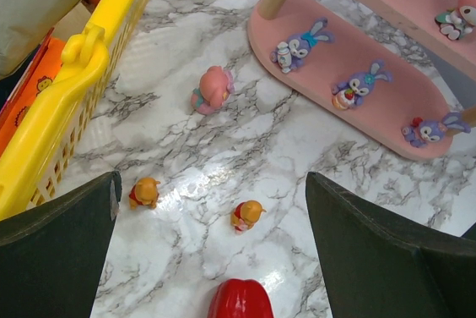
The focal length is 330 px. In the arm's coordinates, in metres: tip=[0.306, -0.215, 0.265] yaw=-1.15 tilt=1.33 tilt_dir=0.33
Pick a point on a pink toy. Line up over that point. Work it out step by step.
Pink toy: at (211, 90)
Going straight down, the gripper lands at: (145, 246)
Offset right in the picture ≈ 0.054 m
Offset up in the picture ≈ 0.177 m
Picture right, in the arm's axes = (cos(yaw), sin(yaw)) = (cos(-1.15), sin(-1.15)) = (0.408, -0.913)
Picture up, in the arm's axes = (-sin(yaw), cos(yaw)) = (0.913, 0.408)
Move = offset right * picture right + offset up * picture up = 0.054 * (0.408, -0.913) + 0.177 * (0.913, 0.408) = (0.184, 0.023) m
Target = tip + move = (0.306, -0.215) + (0.184, 0.023) = (0.490, -0.192) m
Distance to move = sqrt(0.184^2 + 0.023^2) = 0.185 m
Lined up before moving (within 0.02 m)? 0.185 >= 0.02, so no
